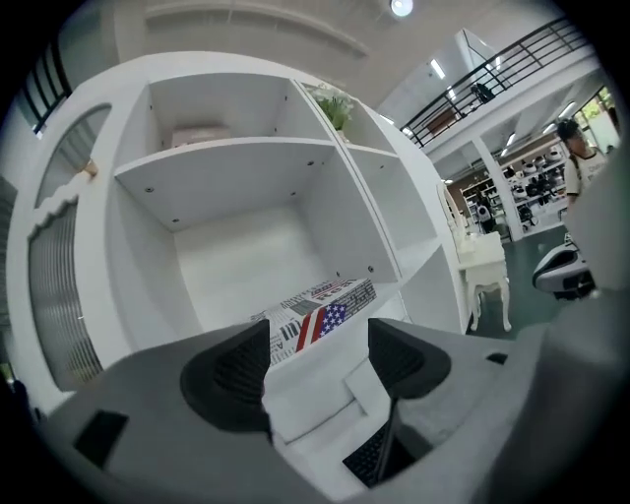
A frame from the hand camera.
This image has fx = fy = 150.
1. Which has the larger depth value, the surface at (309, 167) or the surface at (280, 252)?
the surface at (280, 252)
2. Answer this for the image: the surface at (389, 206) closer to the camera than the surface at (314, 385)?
no
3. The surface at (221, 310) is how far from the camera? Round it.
31 cm
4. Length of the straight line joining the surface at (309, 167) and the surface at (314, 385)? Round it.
60 cm
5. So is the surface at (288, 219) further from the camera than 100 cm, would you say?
no
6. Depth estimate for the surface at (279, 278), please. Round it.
39 cm
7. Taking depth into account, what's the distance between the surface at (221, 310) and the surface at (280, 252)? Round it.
21 cm
